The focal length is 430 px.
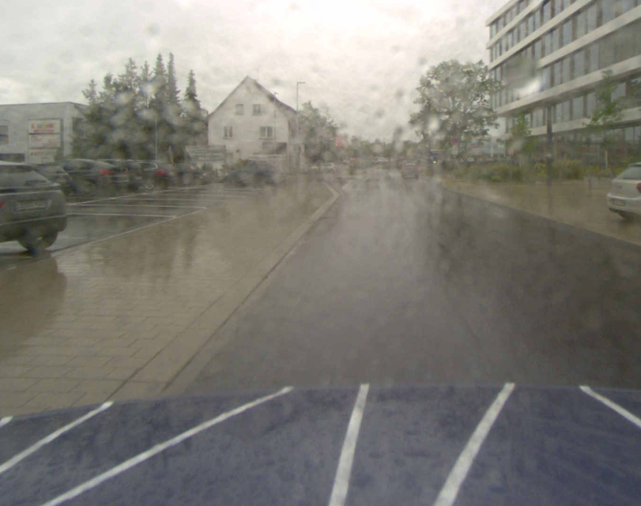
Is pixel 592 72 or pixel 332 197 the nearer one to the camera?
pixel 332 197

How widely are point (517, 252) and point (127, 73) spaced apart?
6003 cm

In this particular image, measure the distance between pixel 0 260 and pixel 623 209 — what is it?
11973 mm

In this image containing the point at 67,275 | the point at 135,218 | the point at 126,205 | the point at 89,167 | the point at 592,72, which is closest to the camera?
the point at 67,275

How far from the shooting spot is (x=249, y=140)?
167 feet

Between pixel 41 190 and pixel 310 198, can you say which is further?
pixel 310 198

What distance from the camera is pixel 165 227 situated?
38.0 ft

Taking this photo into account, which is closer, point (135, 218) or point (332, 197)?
point (135, 218)

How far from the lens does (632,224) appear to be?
30.9ft

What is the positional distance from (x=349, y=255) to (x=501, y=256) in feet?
8.94

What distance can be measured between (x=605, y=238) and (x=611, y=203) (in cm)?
154

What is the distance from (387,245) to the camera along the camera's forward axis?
8978mm

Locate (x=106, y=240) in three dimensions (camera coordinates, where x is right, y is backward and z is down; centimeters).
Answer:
(-441, -963, -35)

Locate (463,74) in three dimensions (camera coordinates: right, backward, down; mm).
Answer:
(16826, -45829, -20812)

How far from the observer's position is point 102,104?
5623 centimetres

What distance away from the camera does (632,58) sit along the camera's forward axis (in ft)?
106

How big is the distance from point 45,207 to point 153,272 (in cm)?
204

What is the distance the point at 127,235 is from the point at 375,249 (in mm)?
5737

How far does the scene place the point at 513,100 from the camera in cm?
6071

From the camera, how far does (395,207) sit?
1597cm

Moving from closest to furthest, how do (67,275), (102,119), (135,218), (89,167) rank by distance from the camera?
(67,275) < (135,218) < (89,167) < (102,119)

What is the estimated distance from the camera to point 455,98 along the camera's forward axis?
4803cm

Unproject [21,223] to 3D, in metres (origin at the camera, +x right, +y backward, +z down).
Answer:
(-4.39, -6.93, -0.52)
